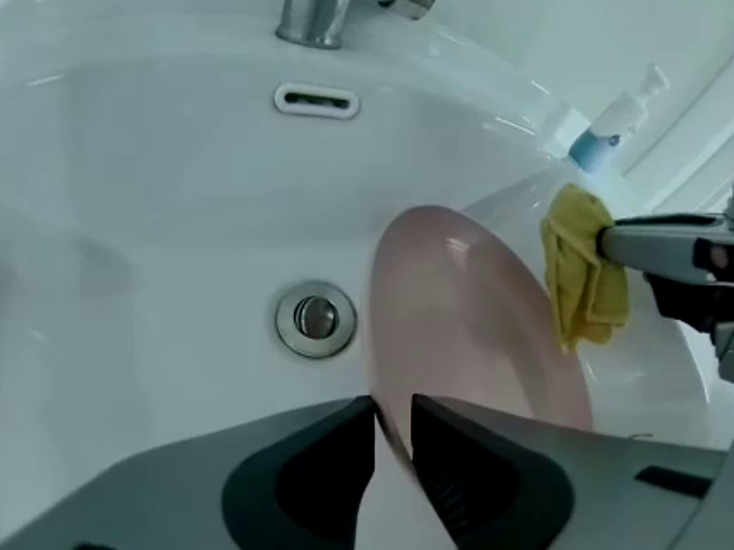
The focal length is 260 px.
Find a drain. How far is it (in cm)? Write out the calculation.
Pixel: (313, 318)
Edge pixels: (315, 282), (315, 358)
Size in pixels = 358 - 282 = 76 px
Actual size: about 6.1 cm
Distance from the camera = focal length * actual size / size in pixels = 260 * 6.1 / 76 = 20.9 cm
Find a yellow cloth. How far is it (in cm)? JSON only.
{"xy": [588, 291], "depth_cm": 16.8}
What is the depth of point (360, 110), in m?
0.160
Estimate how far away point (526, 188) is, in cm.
28.4
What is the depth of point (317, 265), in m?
0.218
